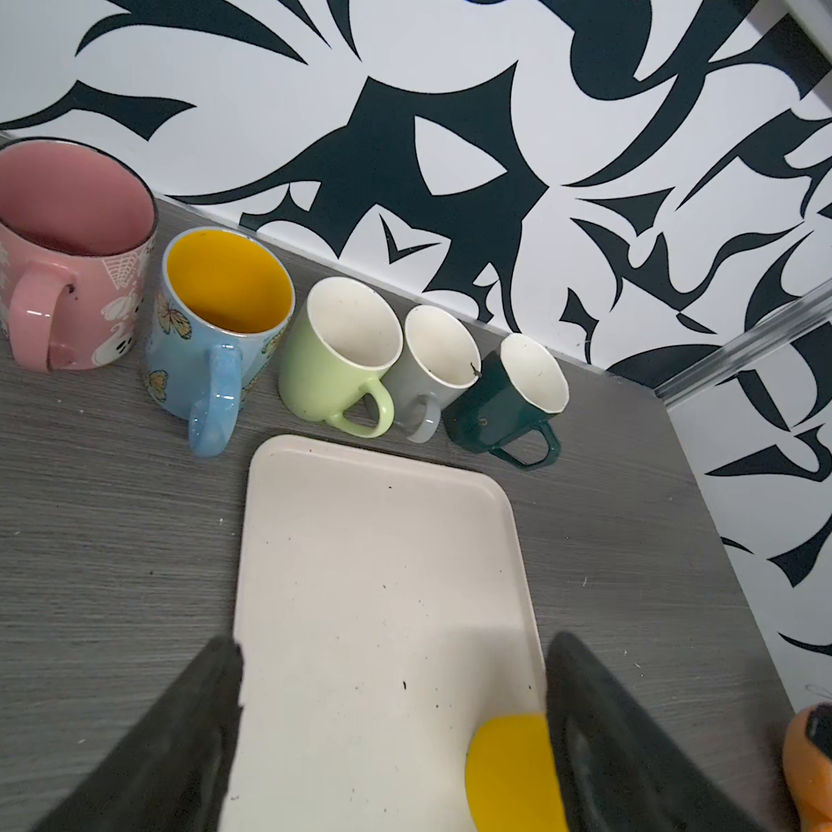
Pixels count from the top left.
### to point at the yellow mug near [512, 774] how must the gripper move in left right and up down
(Unit: centimetres) A rough figure will do.
right 8 centimetres, then down 26 centimetres

### Tell me how much farther the gripper must advance to line up with the yellow mug near [512, 774]. (Unit: centimetres) A rough figure will do.
11 centimetres

